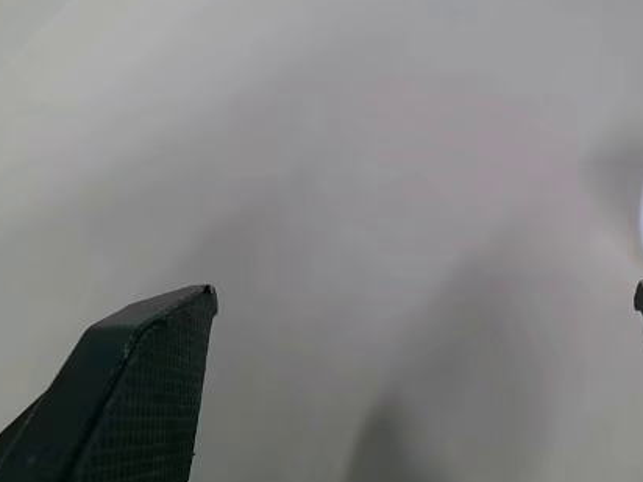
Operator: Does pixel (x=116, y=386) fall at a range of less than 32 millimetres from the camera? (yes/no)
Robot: no
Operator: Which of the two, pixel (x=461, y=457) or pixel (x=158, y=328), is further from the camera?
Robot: pixel (x=461, y=457)
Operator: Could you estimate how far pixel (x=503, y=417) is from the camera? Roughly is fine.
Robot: 137 millimetres
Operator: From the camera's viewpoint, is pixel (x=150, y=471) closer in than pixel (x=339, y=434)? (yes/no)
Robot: yes
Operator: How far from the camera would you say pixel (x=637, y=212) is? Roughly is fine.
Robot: 190 millimetres
